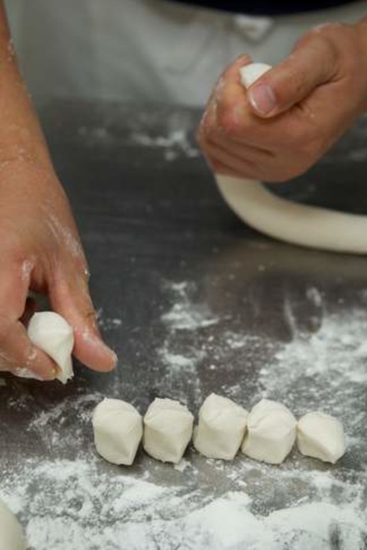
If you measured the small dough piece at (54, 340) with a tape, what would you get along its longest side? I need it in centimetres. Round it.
around 4 centimetres
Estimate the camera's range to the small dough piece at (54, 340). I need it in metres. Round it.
Close to 0.73 metres.
